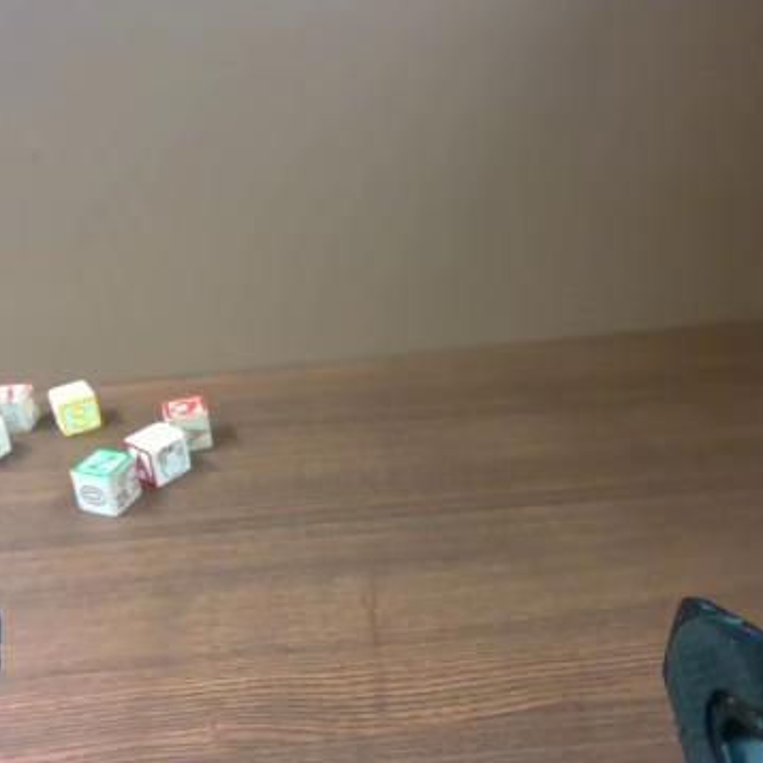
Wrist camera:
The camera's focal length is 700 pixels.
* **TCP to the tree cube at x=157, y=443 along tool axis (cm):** 32.6
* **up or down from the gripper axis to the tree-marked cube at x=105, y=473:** down
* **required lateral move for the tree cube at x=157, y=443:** left
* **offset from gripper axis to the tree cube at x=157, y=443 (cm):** left by 11.9; down by 16.0
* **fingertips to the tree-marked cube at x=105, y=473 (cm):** 36.2
